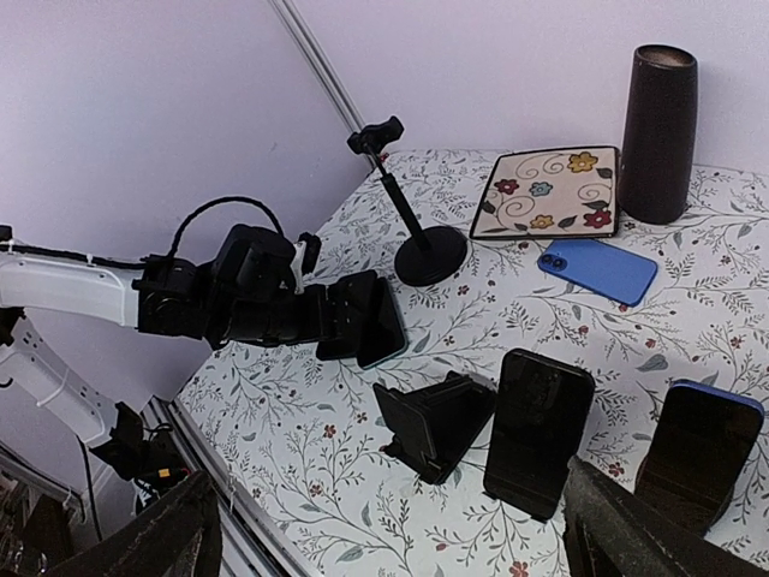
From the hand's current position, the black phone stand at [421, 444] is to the right.
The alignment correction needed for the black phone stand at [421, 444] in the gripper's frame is 31 mm to the right and 191 mm down.
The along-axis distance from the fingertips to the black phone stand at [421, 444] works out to 194 mm.
